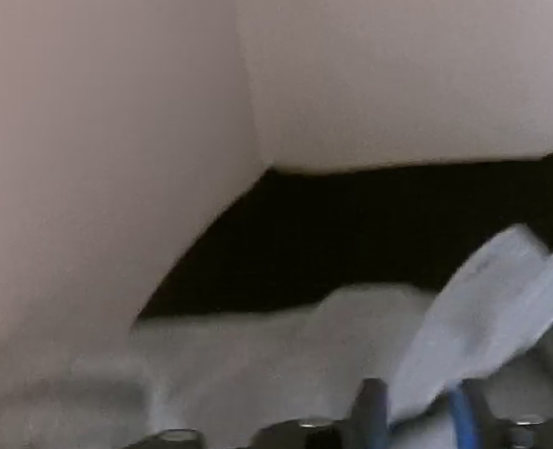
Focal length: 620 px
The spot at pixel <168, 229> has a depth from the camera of 18 in.
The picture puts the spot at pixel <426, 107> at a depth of 23 in.
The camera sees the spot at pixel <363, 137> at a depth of 24 in.
